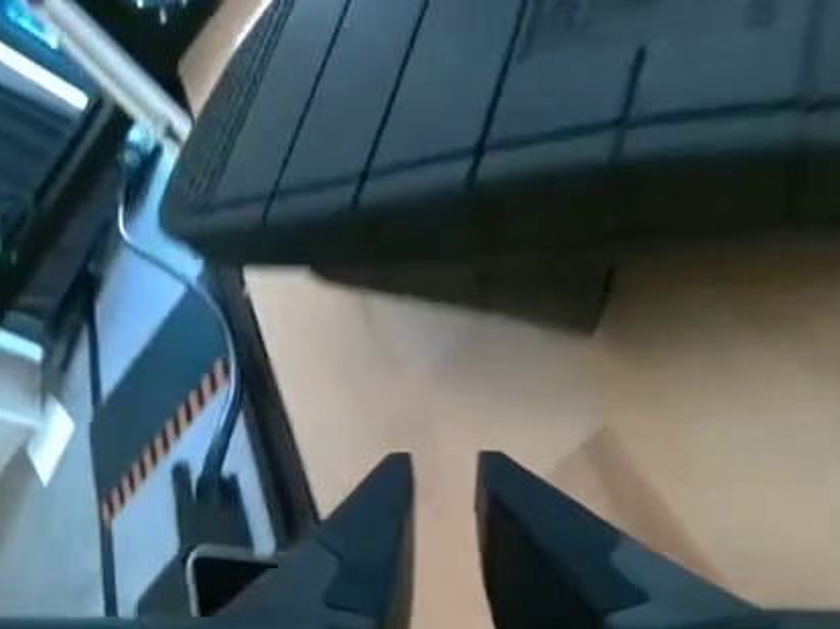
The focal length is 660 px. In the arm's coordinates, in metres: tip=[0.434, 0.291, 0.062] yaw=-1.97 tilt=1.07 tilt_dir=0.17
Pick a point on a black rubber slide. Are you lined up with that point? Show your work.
Black rubber slide: at (431, 130)
Where the gripper would land if lowered vertically: (624, 541)
Gap right in the image ~ 0.006 m (measured parallel to the ground, though from here the point appears left of the landing spot)
Gap up in the image ~ 0.068 m
Image right, in the arm's axes = (cos(yaw), sin(yaw)) = (cos(-1.97), sin(-1.97)) = (-0.389, -0.921)
Image up, in the arm's axes = (-sin(yaw), cos(yaw)) = (0.921, -0.389)
Move = gap right * image right + gap up * image up = 0.006 * (-0.389, -0.921) + 0.068 * (0.921, -0.389) = (0.060, -0.032) m
Target = tip + move = (0.434, 0.291) + (0.060, -0.032) = (0.494, 0.259) m
Length of the move = sqrt(0.060**2 + (-0.032)**2) = 0.068 m
Lined up (within 0.02 m)? 0.068 >= 0.02, so no
